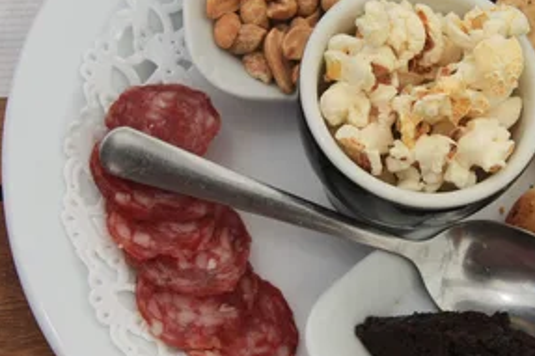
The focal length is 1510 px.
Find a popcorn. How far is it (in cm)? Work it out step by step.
Position in the image: (425, 92)
Opposite edges: (321, 110), (521, 75)
Apparent span = √((521 - 321)² + (110 - 75)²) = 203 px
True span ≈ 5.9 cm
Distance from the camera = focal length · true span / apparent span = 1510 · 5.9 / 203 = 43.9 cm
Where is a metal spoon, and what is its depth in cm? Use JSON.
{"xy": [438, 260], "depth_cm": 46.8}
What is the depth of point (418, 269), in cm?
46.8
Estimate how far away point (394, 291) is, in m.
0.47
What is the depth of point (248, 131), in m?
0.49
